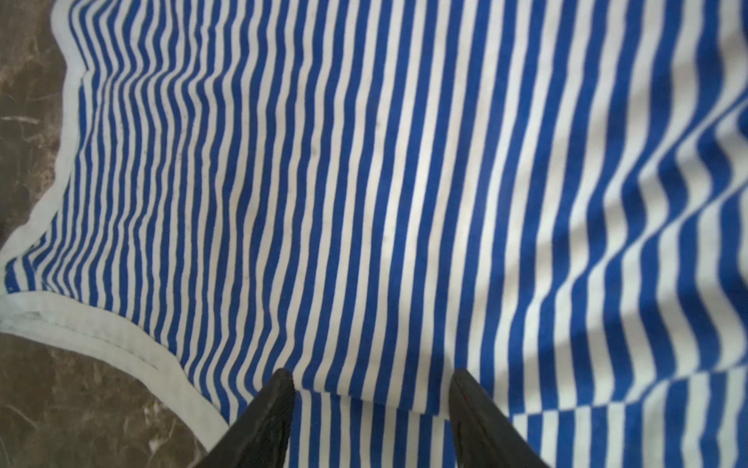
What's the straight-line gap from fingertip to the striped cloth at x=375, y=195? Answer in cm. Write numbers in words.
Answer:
seven centimetres
